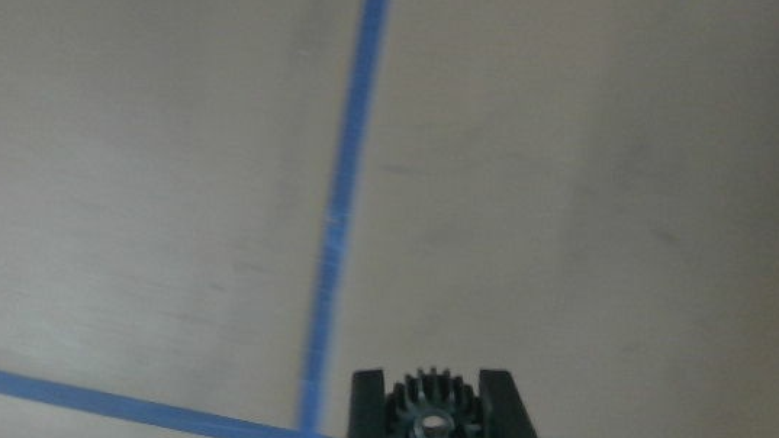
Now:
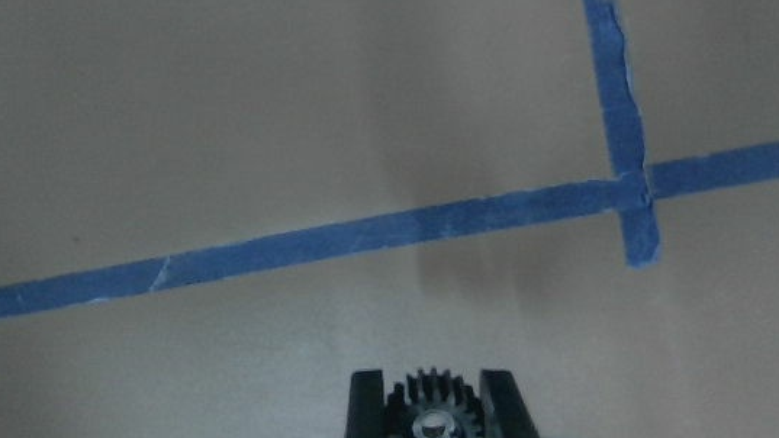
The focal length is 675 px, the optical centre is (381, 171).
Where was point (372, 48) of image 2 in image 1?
out of view
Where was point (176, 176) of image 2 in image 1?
out of view
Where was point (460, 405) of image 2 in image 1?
moved
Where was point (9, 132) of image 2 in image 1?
out of view
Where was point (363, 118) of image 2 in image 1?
out of view
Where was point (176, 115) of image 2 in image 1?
out of view
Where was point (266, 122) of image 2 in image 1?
out of view
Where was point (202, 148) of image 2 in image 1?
out of view
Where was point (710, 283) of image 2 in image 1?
out of view
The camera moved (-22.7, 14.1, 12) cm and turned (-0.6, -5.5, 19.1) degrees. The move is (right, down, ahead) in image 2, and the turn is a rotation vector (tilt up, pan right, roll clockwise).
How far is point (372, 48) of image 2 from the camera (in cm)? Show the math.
Same point in image 1: out of view, so can't triangulate
Depth ≈ 19.0 cm
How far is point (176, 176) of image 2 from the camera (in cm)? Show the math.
Same point in image 1: out of view, so can't triangulate
Depth ≈ 20.1 cm
